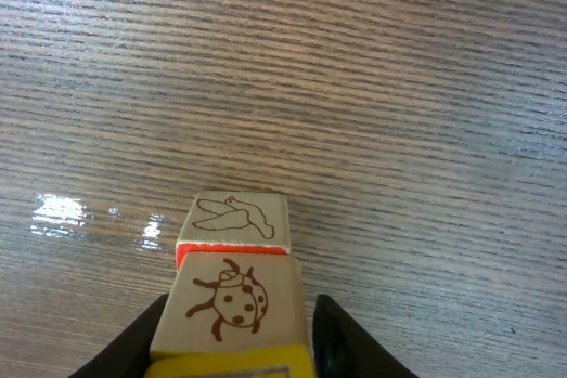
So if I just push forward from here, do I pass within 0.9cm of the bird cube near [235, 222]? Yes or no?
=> no
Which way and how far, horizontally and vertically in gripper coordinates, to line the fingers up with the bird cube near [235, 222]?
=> left by 0.3cm, up by 2.0cm
